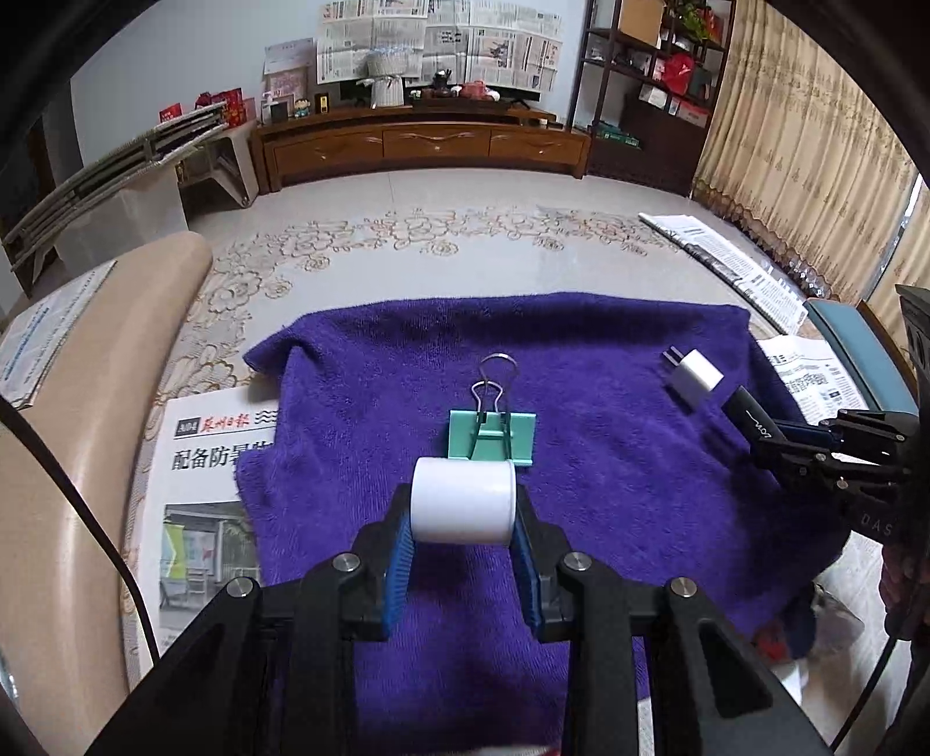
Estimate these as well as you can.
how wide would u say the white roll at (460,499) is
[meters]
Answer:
0.031 m
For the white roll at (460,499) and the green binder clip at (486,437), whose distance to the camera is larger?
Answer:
The green binder clip
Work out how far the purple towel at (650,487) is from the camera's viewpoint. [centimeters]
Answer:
17.0 cm
